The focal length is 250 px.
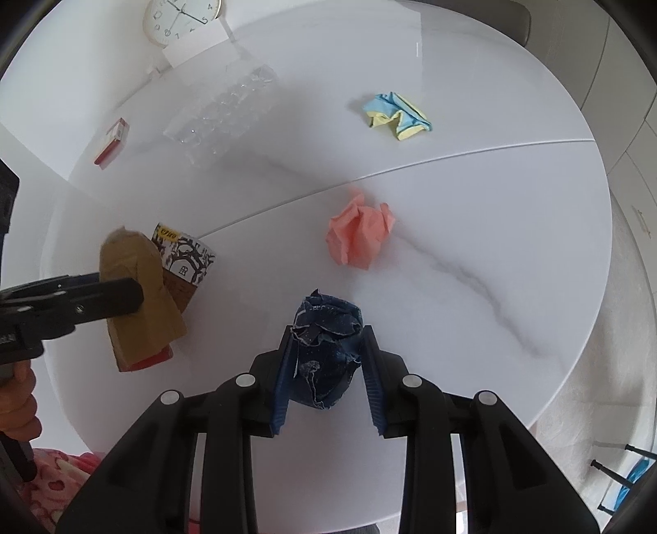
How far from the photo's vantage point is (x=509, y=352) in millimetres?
122

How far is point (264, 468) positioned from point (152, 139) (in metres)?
0.442

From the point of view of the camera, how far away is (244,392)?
0.074 meters

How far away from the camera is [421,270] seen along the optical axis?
0.491 ft

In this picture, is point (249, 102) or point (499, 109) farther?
point (249, 102)

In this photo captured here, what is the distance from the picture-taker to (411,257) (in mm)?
153

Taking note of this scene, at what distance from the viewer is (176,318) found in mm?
138

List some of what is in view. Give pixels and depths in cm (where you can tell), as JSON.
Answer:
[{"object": "printed paper cup", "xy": [187, 263]}, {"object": "clear plastic bottle", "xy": [222, 111]}, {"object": "small red-and-white carton", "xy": [112, 142]}, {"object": "crumpled dark blue paper wad", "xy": [327, 353], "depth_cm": 10.4}, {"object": "crumpled pink paper ball", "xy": [359, 236], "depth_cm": 14.0}, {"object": "crumpled blue-and-yellow paper ball", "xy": [396, 115], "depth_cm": 17.1}]

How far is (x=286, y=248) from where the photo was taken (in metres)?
0.173

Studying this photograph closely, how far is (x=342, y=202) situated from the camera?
175mm

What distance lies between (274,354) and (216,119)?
29.5 centimetres

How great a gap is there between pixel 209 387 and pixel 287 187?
160 mm

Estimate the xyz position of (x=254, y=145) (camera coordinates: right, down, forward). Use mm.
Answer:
(-71, -121, 216)

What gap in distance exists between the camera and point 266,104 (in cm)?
24.0

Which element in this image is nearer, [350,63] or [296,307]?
[296,307]

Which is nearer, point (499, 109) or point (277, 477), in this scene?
point (277, 477)

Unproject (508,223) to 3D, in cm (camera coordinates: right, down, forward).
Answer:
(12.8, -3.4, 14.6)

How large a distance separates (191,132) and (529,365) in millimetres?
412
